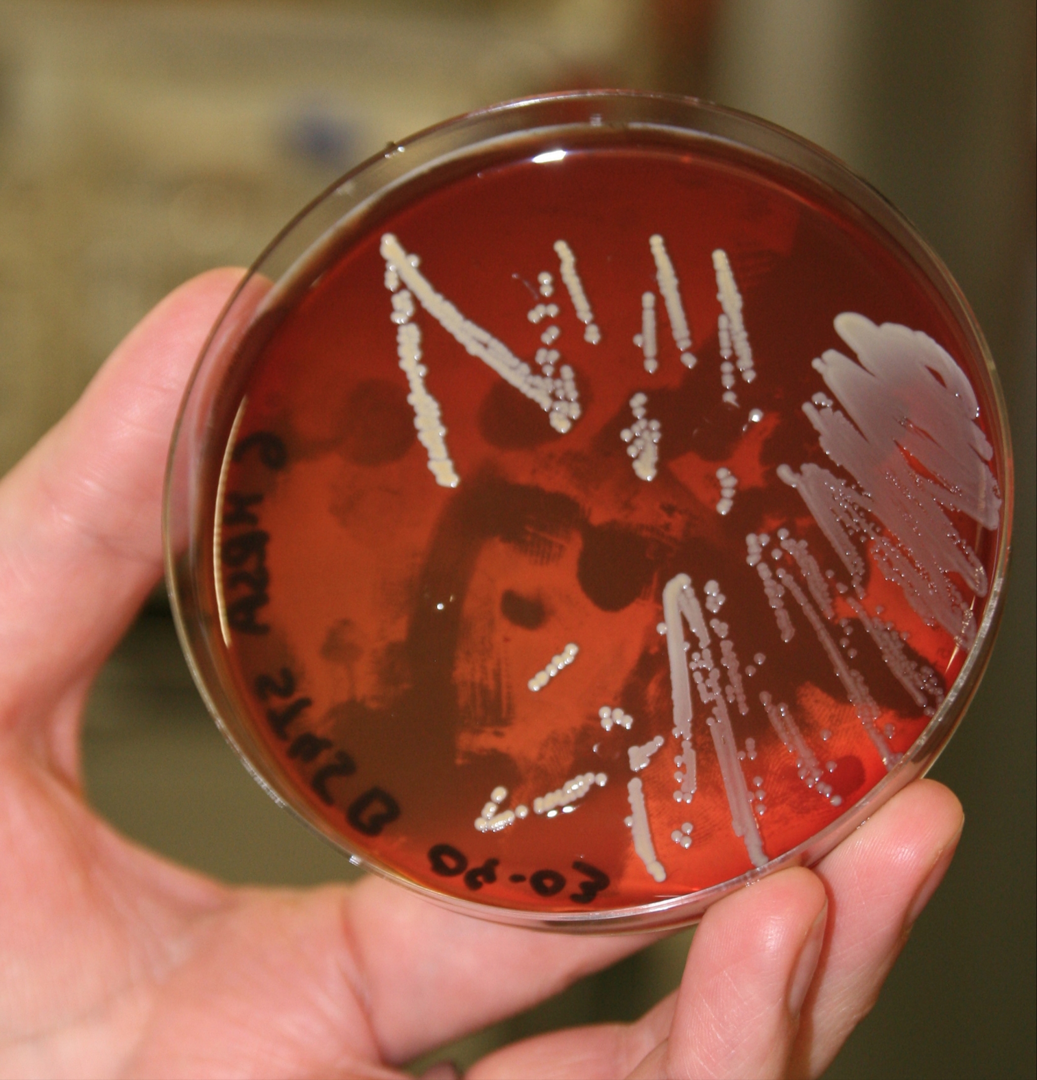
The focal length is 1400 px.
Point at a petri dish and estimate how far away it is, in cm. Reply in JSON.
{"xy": [593, 506], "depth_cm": 15.1}
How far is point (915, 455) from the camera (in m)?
0.150
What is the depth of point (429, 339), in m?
0.151
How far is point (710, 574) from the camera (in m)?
0.151
